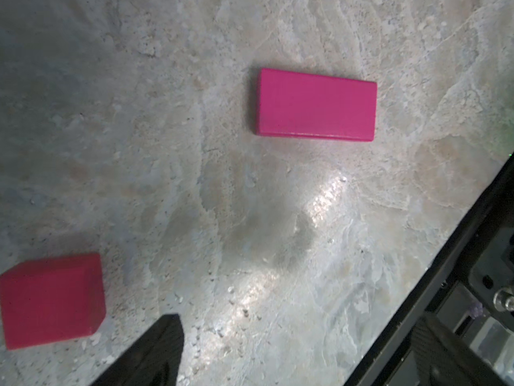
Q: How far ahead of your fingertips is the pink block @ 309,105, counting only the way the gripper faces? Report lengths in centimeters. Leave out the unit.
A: 6.9
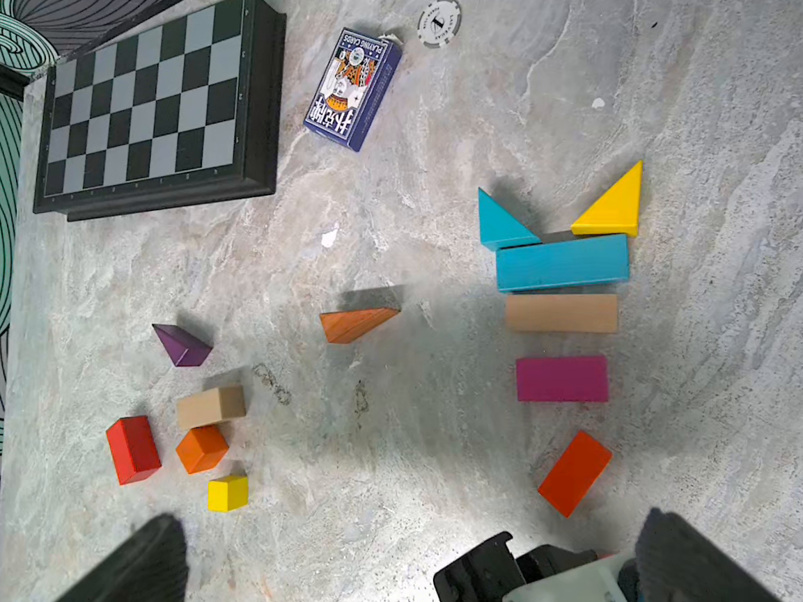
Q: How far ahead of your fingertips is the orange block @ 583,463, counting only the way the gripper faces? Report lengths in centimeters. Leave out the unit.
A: 18.0
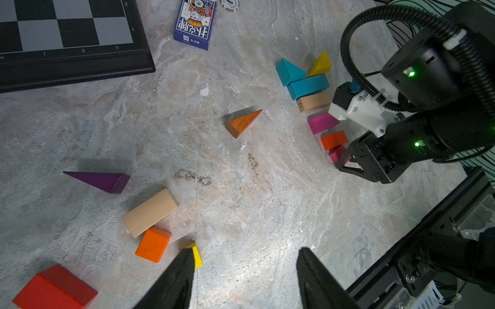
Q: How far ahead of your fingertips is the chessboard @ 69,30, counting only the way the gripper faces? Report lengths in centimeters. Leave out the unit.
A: 20.7
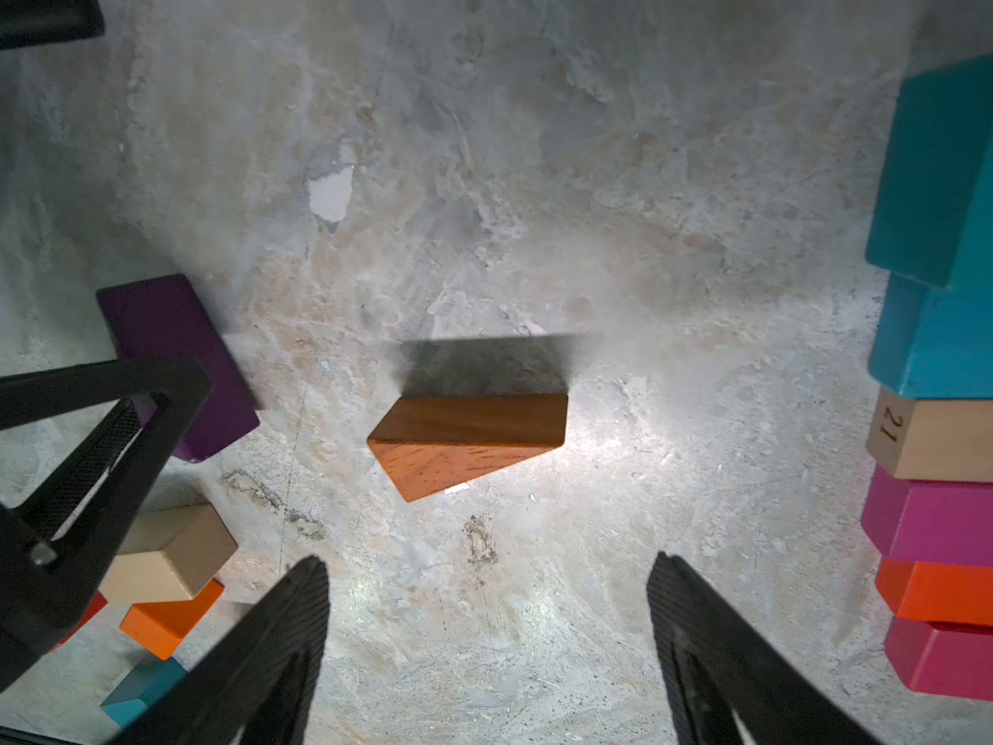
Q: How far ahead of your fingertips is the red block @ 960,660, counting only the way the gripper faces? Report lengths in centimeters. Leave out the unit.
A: 2.0
